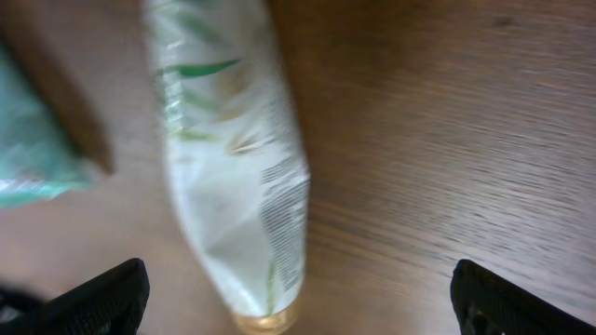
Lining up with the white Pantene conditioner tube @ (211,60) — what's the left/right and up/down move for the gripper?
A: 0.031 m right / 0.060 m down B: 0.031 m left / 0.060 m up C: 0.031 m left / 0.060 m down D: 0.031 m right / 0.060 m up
B: 0.031 m left / 0.060 m up
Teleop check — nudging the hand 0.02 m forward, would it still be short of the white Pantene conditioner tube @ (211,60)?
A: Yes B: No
A: Yes
